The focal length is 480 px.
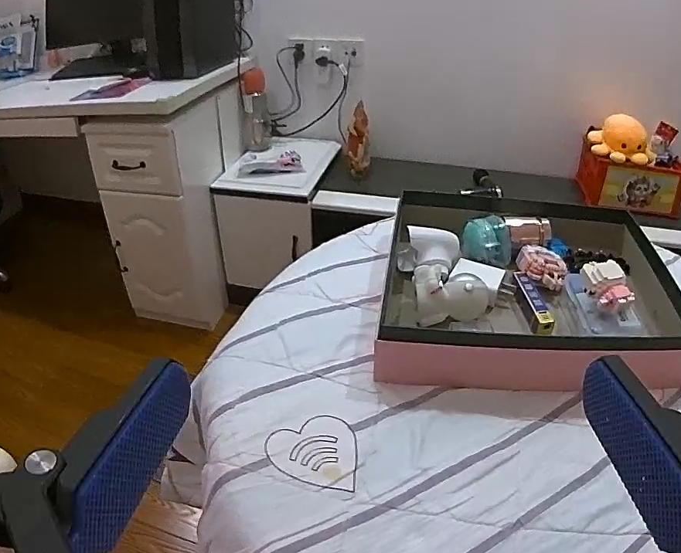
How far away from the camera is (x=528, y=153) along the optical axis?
142.1cm

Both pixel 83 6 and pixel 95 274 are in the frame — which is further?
pixel 95 274

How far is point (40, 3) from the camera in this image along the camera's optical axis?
1.48 meters

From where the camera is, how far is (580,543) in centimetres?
24.4

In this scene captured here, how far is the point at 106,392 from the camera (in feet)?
4.08

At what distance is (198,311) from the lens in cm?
141.7

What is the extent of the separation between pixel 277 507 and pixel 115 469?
237 mm

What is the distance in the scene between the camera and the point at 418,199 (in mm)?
529

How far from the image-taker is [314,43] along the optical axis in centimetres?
137.2

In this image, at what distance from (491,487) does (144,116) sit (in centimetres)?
110.9

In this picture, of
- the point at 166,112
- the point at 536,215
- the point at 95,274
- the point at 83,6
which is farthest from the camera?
the point at 95,274

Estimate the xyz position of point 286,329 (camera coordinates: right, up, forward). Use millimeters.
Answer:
(-48, -47, 423)

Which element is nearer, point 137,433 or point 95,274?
point 137,433

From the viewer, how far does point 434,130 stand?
1.45 metres

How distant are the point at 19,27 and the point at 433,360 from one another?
7.224 feet

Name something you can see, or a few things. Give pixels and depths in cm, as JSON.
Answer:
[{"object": "striped white cloth", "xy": [471, 502], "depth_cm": 28.3}, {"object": "white desk", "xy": [85, 110], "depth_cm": 107.8}]

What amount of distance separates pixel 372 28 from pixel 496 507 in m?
1.38

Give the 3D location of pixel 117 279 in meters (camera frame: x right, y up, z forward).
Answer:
(-0.841, -0.031, 1.664)
